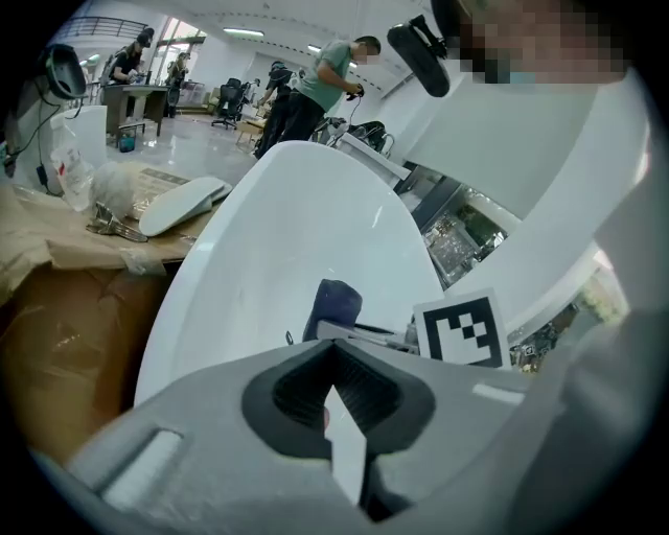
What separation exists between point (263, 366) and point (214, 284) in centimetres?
20.2

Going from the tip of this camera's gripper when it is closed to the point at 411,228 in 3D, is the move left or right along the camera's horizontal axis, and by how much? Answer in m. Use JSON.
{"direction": "right", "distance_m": 0.353}

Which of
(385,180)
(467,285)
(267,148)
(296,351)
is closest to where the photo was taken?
(296,351)

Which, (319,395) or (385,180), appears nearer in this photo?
(319,395)

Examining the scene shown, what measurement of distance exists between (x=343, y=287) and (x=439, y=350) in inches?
5.48

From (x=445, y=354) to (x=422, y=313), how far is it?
0.03 m

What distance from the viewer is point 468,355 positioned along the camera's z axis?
79 mm

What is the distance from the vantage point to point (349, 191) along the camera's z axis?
79.2 cm

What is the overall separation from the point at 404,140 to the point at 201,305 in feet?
6.79

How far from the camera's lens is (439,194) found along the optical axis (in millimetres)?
1006

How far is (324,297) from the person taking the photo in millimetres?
204

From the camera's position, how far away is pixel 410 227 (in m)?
0.70

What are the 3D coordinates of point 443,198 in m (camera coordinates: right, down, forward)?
(0.820, -0.511, 1.001)

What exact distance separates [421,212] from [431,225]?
0.13 metres

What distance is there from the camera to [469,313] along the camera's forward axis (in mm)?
88

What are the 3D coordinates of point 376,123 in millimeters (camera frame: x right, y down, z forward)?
(379, -1290, 1121)

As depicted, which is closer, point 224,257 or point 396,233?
point 224,257

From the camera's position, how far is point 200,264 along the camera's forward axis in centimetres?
16.3

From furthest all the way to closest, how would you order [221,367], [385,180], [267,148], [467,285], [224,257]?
[267,148], [385,180], [467,285], [224,257], [221,367]

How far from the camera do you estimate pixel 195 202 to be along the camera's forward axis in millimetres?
278

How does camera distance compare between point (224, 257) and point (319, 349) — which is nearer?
point (319, 349)

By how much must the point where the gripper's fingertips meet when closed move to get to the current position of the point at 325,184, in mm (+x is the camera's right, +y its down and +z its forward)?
(-56, -463, 632)

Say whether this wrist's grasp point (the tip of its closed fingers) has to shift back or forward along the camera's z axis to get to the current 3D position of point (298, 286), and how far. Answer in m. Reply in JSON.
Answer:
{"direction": "forward", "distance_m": 0.649}

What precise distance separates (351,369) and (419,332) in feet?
0.18

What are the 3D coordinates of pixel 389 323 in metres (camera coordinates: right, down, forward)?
(0.215, 0.230, 0.587)

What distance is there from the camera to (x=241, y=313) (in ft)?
1.29

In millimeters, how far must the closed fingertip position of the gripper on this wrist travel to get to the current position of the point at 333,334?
63
